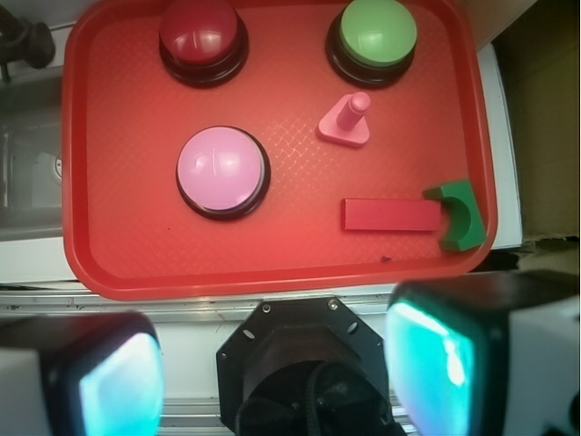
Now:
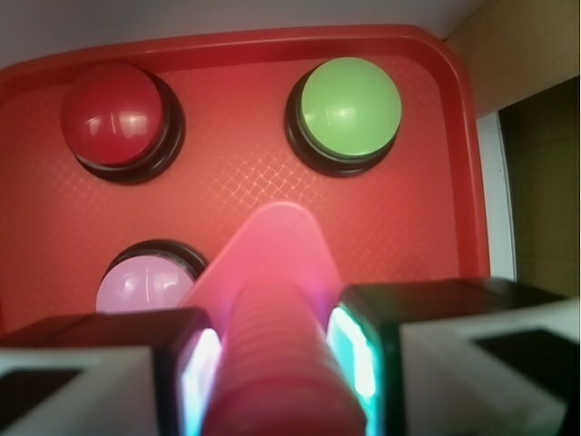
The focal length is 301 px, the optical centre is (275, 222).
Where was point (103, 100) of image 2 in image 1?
[194, 17]
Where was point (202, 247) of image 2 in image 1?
[260, 136]
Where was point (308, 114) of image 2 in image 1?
[346, 32]
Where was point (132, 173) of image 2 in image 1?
[209, 75]
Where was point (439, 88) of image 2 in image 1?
[447, 30]
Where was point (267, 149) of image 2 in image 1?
[312, 65]
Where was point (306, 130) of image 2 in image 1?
[345, 45]
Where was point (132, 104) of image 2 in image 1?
[216, 21]
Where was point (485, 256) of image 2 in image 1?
[488, 155]
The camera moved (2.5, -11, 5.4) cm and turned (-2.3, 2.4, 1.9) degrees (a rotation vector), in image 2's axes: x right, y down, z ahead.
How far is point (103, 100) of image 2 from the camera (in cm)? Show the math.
Match in image 1: (194, 17)
Lens distortion: too large to triangulate
Depth ≈ 19.1 cm
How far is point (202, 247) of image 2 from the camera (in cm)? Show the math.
Match in image 1: (260, 136)
Lens distortion: small
Corrected for the turn = (260, 136) rotated by (2.3, -2.4, -1.9) degrees = (244, 123)
Shift in y = 123 - 247 = -124 px
Pixels from centre = 123 - 222 = -99 px
Depth = (focal length * move down - pixels from centre * move ahead) / shift = (301 * (-11) - (-99) * 5.4) / (-124) = (-3311 - (-534.6)) / (-124) = -2776.4 / (-124) = 22.4 cm
